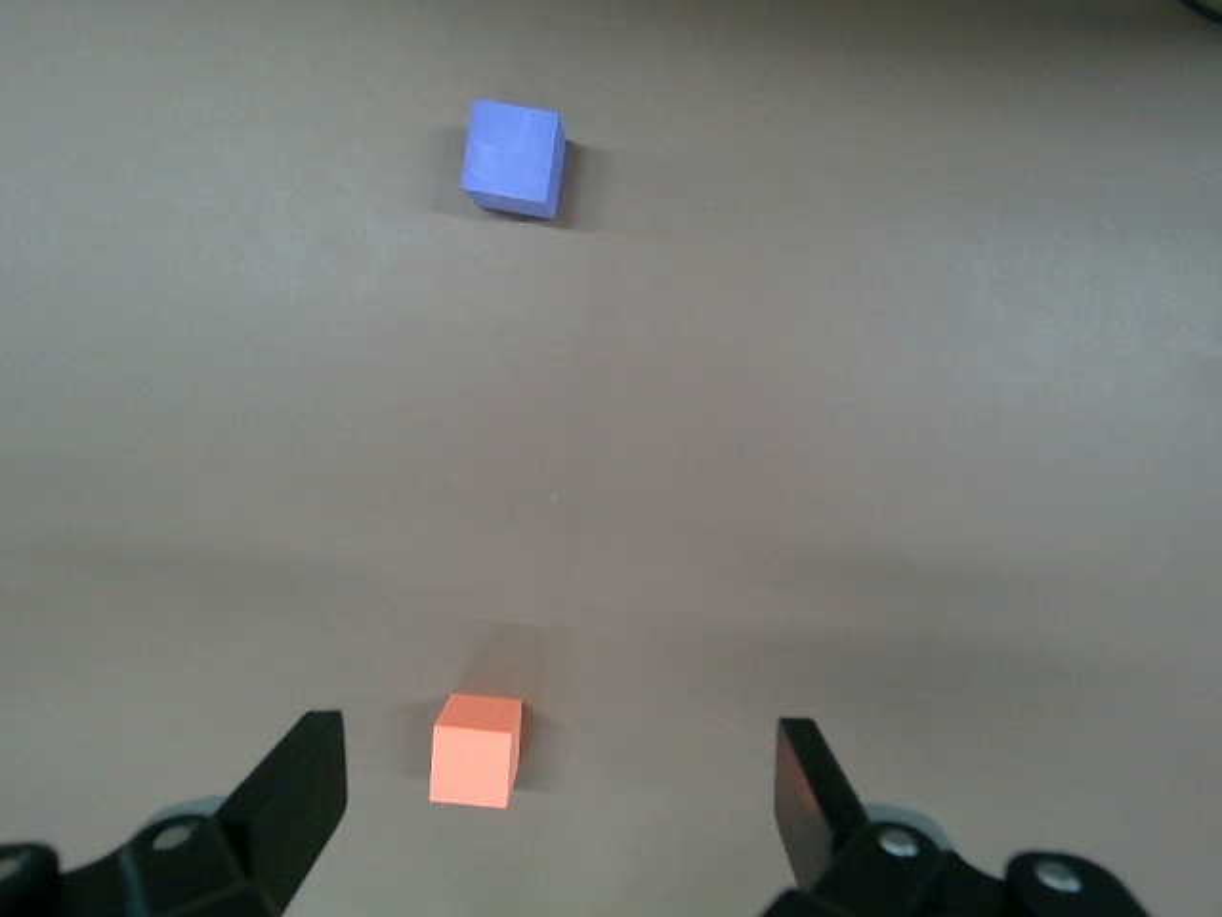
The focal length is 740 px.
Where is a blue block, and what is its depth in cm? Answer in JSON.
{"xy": [516, 144], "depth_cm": 50.5}
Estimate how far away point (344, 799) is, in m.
0.159
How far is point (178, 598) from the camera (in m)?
0.612
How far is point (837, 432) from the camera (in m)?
0.589
